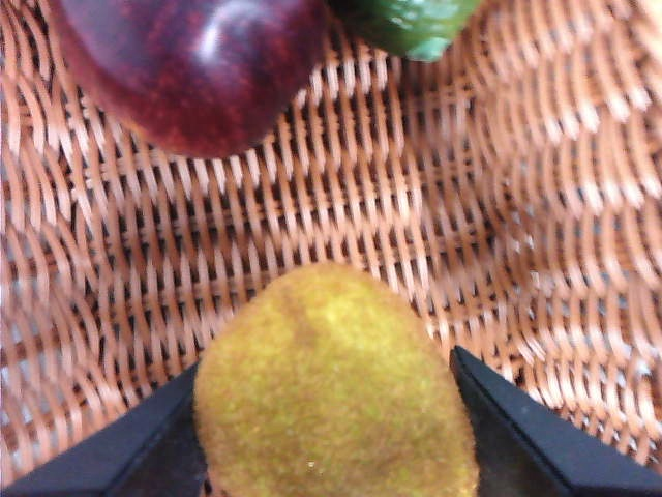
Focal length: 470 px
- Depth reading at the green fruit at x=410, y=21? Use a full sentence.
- The camera sees the green fruit at x=410, y=21 at a depth of 11.5 cm.
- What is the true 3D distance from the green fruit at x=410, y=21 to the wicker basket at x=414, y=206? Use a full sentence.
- Measured in 3D, the distance from the green fruit at x=410, y=21 to the wicker basket at x=414, y=206 is 5.6 cm.
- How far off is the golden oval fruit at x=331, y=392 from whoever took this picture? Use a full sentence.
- From where the picture was taken, the golden oval fruit at x=331, y=392 is about 8.1 cm away.
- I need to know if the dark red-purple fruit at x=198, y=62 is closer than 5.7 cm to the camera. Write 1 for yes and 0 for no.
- 0
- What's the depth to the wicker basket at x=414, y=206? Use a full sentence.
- In camera coordinates, the wicker basket at x=414, y=206 has a depth of 15.1 cm.
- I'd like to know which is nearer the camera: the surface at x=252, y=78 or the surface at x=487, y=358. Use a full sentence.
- Of the surface at x=487, y=358 and the surface at x=252, y=78, the one nearer the lens is the surface at x=252, y=78.
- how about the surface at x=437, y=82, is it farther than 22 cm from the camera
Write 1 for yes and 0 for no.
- 0
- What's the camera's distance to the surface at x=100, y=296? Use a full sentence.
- The estimated depth of the surface at x=100, y=296 from the camera is 14.6 cm.
